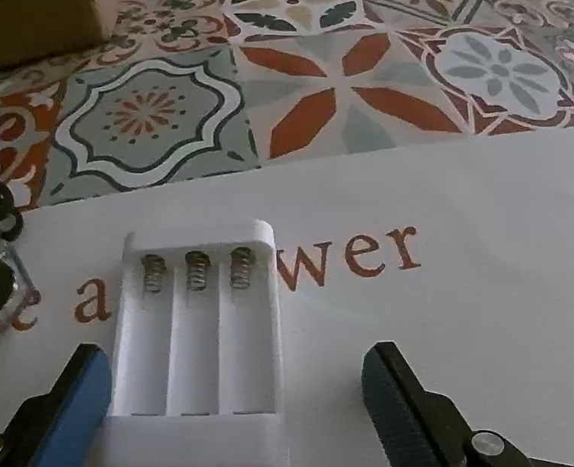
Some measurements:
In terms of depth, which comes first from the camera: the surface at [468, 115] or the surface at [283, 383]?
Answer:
The surface at [283, 383]
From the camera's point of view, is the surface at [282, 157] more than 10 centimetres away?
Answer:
Yes
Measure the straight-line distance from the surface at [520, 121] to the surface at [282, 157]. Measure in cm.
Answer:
11.4 centimetres
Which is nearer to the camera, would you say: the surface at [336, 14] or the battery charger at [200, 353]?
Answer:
The battery charger at [200, 353]
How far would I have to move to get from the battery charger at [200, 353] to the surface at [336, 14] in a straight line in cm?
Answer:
21.9 centimetres
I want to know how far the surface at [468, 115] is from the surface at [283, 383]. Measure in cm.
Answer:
14.6 centimetres
